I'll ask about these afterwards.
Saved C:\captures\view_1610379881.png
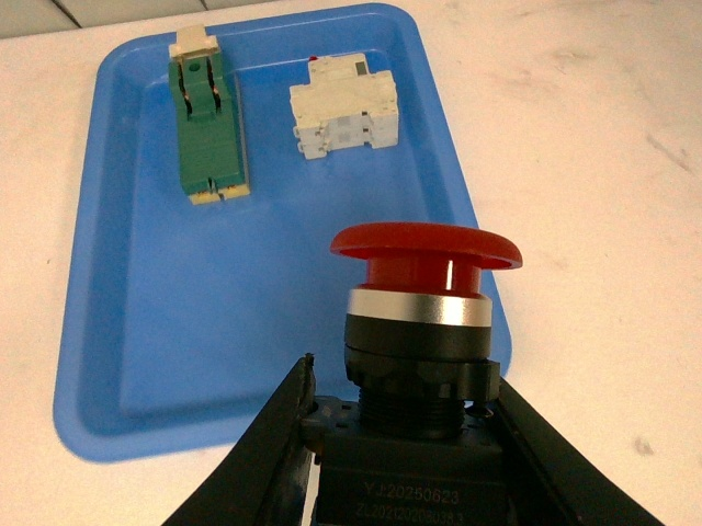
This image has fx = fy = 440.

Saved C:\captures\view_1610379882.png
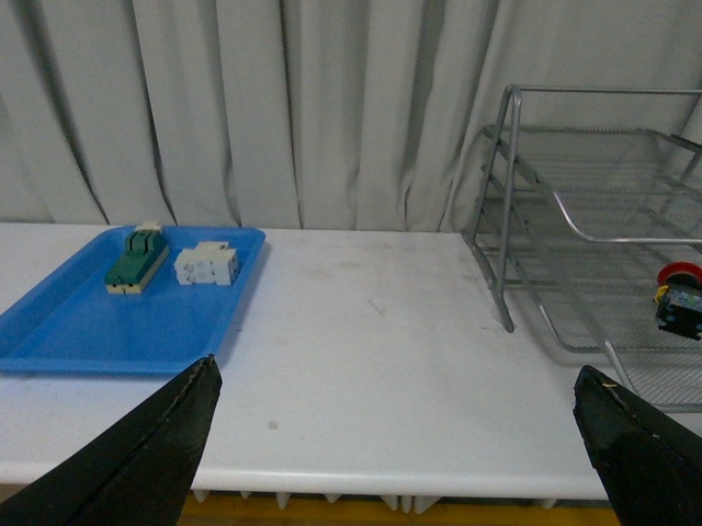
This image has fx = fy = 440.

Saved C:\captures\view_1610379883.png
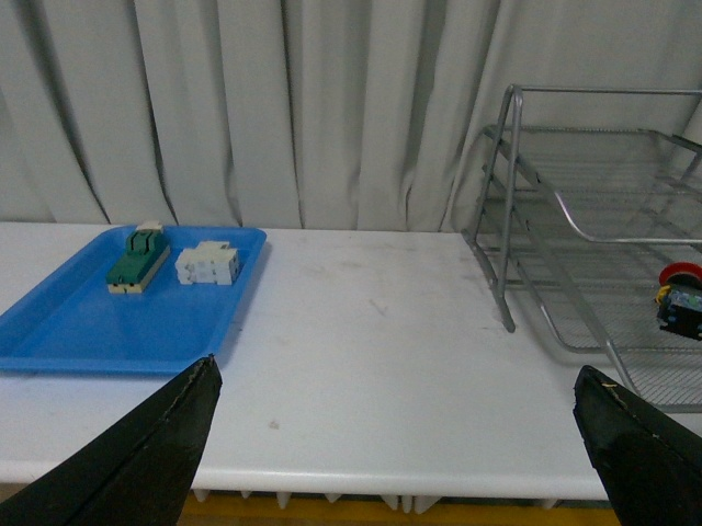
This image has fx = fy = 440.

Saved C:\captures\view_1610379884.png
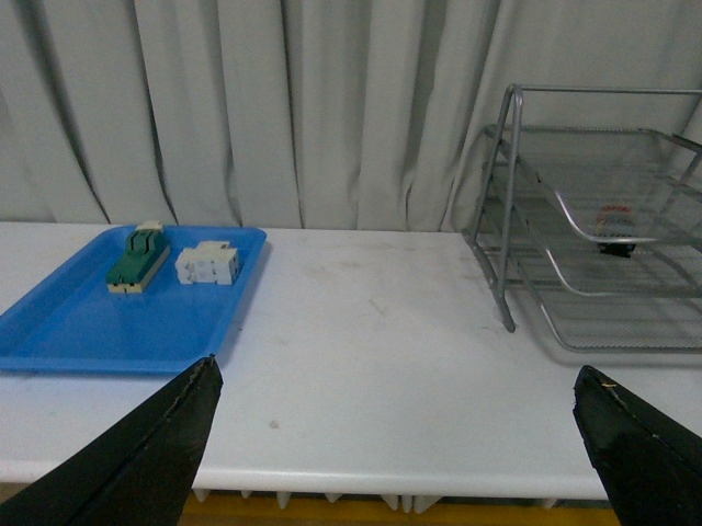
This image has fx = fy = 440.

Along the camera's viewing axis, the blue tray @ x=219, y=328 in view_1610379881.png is 28.6 cm out.
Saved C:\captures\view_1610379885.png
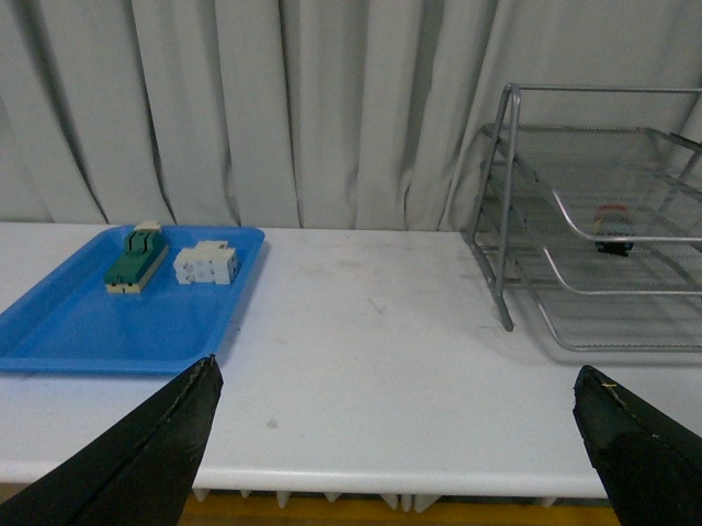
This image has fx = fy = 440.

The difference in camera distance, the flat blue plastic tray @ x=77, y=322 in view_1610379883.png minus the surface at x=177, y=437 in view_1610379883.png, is 45.3 cm.
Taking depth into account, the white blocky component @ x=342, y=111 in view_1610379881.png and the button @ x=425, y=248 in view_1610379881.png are 25.2 cm apart.
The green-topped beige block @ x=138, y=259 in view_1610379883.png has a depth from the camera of 60.8 cm.
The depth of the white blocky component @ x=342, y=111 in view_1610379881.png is 30.7 cm.
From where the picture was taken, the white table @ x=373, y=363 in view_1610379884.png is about 48.0 cm away.
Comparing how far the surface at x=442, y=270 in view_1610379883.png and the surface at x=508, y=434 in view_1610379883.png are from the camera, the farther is the surface at x=442, y=270 in view_1610379883.png.
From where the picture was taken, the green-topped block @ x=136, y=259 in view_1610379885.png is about 60.7 cm away.
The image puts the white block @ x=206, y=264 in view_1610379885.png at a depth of 58.7 cm.
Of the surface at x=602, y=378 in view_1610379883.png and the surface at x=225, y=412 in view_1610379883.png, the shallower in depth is the surface at x=602, y=378 in view_1610379883.png.
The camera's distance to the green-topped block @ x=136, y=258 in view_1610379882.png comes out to 61.2 cm.
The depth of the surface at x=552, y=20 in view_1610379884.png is 56.3 cm.
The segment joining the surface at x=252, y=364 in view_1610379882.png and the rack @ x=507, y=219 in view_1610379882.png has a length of 34.3 cm.
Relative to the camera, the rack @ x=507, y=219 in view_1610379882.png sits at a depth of 53.1 cm.
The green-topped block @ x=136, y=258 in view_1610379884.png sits 61.0 cm from the camera.
